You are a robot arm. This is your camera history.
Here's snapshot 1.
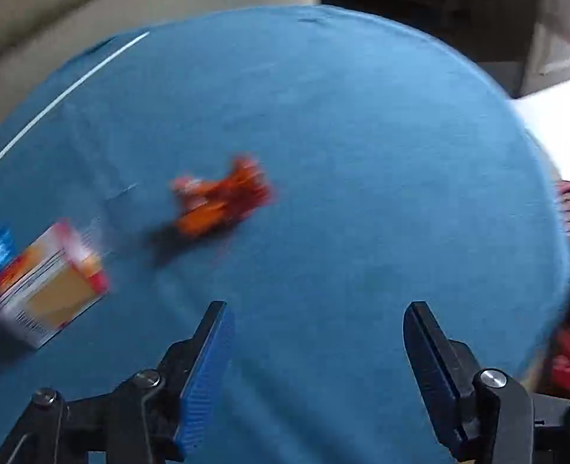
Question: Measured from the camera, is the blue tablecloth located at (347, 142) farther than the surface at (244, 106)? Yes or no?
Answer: No.

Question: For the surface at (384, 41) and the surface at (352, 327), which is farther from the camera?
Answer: surface at (384, 41)

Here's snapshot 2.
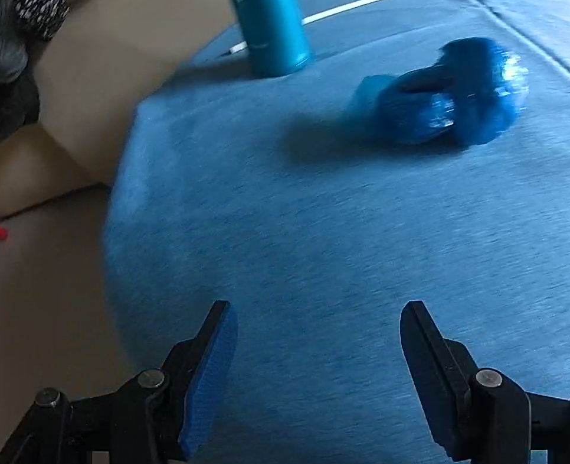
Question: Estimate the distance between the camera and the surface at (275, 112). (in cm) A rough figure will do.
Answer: 29

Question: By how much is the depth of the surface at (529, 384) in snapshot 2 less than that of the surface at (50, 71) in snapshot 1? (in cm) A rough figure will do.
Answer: 46

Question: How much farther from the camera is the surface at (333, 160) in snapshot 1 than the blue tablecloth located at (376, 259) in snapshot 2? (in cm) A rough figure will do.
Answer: 12

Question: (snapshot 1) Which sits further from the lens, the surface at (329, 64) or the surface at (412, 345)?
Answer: surface at (329, 64)

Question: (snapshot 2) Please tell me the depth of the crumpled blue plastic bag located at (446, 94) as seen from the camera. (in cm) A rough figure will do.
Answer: 19

